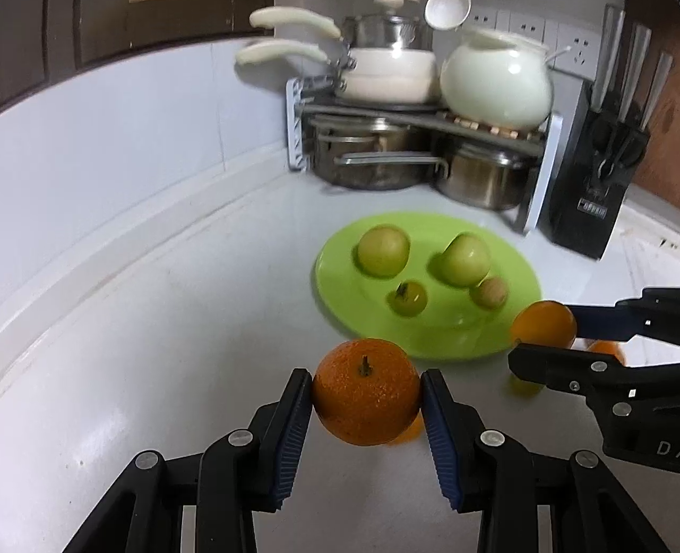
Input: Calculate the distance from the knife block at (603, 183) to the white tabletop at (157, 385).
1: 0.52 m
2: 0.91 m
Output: 1
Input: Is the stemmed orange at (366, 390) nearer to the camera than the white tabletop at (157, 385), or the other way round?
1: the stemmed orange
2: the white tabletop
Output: 1
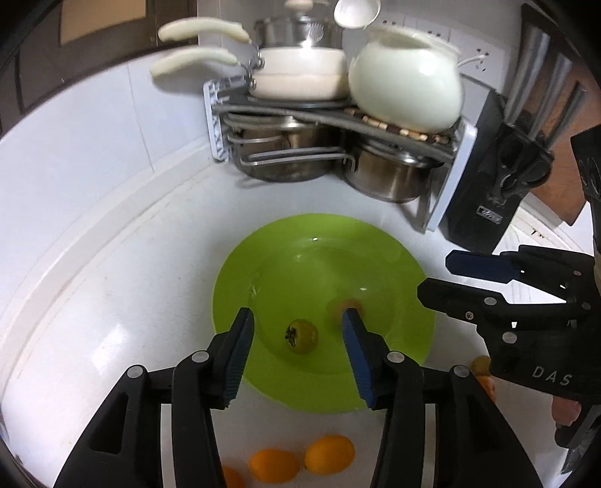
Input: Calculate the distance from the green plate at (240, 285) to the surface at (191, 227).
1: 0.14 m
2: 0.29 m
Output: 1
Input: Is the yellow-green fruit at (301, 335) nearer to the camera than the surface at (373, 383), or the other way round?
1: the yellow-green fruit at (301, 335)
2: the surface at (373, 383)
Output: 2
